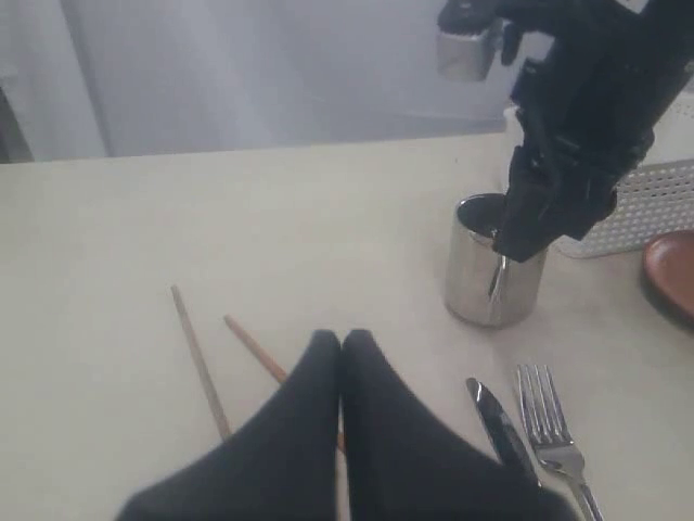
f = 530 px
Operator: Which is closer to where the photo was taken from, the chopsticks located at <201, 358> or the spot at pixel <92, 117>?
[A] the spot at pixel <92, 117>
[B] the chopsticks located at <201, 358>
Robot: [B]
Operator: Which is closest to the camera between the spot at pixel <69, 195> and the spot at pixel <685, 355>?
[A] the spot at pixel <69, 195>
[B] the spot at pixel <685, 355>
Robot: [B]
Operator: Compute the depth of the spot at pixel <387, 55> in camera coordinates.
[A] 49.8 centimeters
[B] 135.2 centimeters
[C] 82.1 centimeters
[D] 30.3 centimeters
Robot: [C]
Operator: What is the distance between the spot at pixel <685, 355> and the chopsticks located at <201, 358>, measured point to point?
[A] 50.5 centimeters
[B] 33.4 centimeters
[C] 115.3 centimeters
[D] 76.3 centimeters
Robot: [B]
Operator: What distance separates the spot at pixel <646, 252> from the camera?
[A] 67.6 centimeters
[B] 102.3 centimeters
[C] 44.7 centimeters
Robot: [C]
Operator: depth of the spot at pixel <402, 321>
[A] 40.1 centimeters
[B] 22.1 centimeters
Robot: [A]
